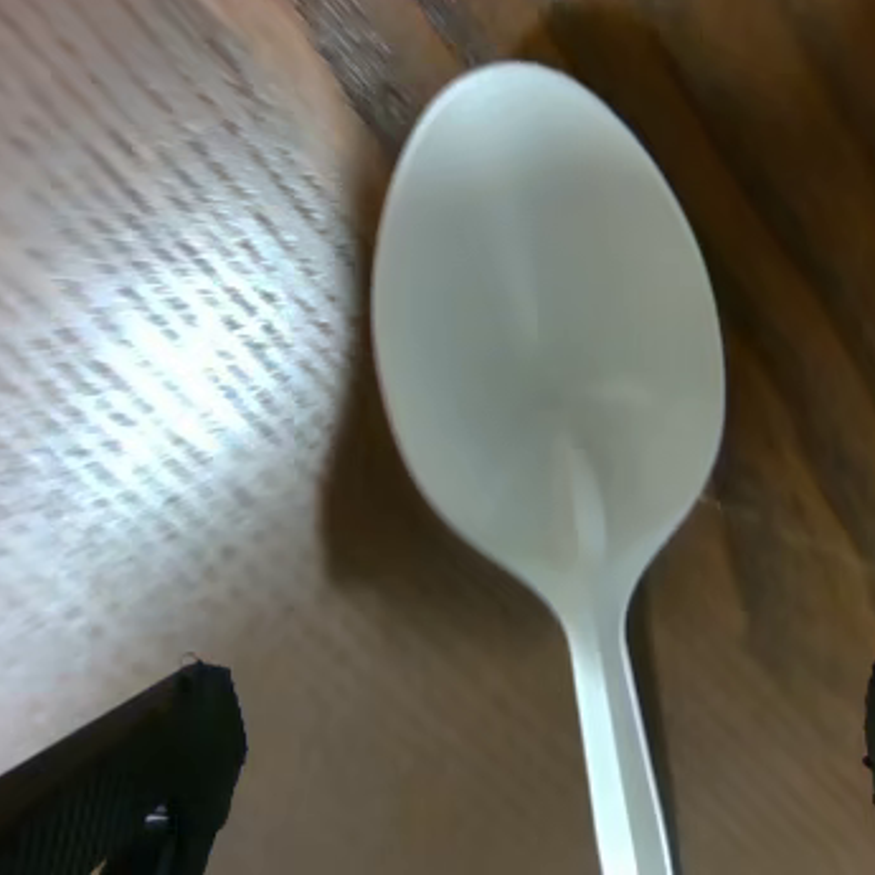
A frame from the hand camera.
1. How far forward along the gripper's axis does the thin white handle sit relative to the gripper's fingertips, in millimeters?
18 millimeters
2. Left or right: which way must the jaws travel to line up with the thin white handle?
right
3. From the end effector's own viewpoint, up or down to point at the thin white handle?
down
